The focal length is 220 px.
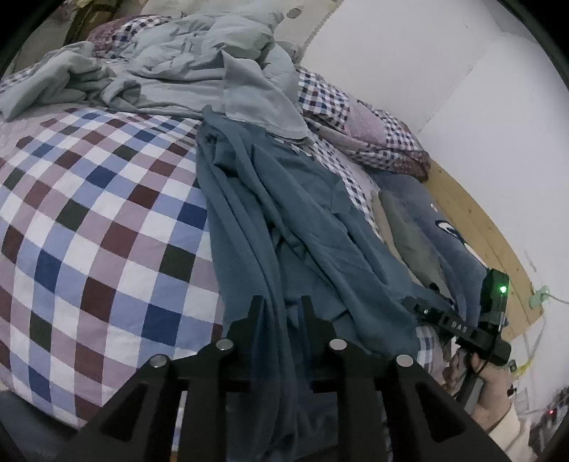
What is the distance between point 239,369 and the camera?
7.1 centimetres

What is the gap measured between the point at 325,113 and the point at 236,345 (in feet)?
3.03

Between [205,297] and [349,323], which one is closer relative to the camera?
[205,297]

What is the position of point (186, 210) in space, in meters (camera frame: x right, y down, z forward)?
(-0.082, -0.032, 0.177)

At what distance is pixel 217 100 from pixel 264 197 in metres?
0.39

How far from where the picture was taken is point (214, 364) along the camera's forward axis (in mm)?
69

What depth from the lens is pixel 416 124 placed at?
48.95 inches

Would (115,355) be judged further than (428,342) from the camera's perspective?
No

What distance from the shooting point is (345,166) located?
75.2cm

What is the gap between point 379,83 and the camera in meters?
1.03

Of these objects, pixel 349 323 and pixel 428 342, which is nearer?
pixel 349 323

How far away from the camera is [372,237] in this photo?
405 mm

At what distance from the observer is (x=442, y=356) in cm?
33.5

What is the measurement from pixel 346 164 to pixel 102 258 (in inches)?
34.52

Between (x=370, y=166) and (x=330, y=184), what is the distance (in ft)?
2.56

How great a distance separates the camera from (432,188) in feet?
3.49

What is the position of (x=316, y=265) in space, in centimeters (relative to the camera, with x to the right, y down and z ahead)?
(3.5, 1.9, 20.9)
